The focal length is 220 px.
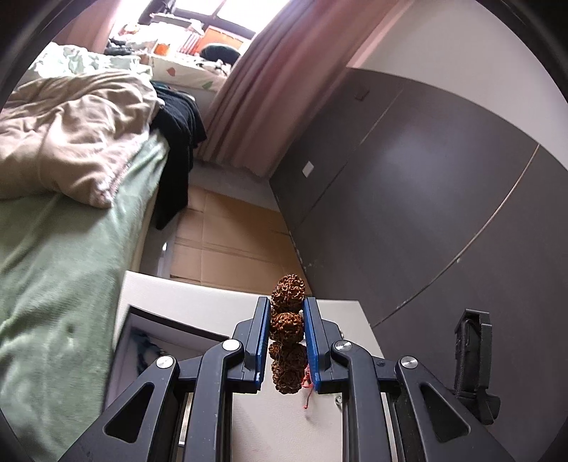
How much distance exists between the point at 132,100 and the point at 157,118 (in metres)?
0.117

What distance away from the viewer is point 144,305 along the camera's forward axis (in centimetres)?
21.7

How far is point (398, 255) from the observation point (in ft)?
2.449

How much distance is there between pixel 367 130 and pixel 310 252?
0.736m

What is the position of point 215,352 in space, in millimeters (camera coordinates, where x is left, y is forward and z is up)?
(27, 74, -41)

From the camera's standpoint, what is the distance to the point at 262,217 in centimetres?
137.1

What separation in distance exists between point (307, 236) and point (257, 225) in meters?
0.300

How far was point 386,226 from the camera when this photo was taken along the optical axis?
0.815 meters

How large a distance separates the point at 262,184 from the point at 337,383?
1.750 m

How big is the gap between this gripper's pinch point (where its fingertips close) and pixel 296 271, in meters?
1.042

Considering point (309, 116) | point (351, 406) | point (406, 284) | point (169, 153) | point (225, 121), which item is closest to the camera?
point (351, 406)

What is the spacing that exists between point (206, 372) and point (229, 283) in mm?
853

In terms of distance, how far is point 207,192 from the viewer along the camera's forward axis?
124.6 centimetres

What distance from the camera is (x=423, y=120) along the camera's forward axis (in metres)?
0.699

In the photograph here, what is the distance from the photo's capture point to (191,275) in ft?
2.639

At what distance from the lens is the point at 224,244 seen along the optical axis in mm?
1026

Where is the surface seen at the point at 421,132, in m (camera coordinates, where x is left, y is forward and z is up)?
(-0.583, 0.708, 0.490)

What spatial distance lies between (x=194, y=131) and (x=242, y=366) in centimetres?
112.9

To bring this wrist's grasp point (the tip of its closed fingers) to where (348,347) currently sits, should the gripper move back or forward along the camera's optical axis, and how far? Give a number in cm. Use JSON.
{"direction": "back", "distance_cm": 5.2}

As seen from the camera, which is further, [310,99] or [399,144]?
[310,99]

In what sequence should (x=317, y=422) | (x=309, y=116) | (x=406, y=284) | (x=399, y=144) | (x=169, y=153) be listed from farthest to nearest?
(x=309, y=116), (x=399, y=144), (x=406, y=284), (x=169, y=153), (x=317, y=422)

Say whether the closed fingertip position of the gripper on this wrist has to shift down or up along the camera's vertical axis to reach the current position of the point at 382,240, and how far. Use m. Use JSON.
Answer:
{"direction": "up", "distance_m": 0.060}

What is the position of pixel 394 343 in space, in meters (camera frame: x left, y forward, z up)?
(-0.396, 0.670, -0.352)

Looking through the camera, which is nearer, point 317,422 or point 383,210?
point 317,422

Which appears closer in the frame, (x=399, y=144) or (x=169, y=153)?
(x=169, y=153)

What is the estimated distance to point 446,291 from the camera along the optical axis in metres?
0.558

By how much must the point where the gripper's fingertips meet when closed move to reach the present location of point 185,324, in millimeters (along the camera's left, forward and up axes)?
(94, 51, -39)
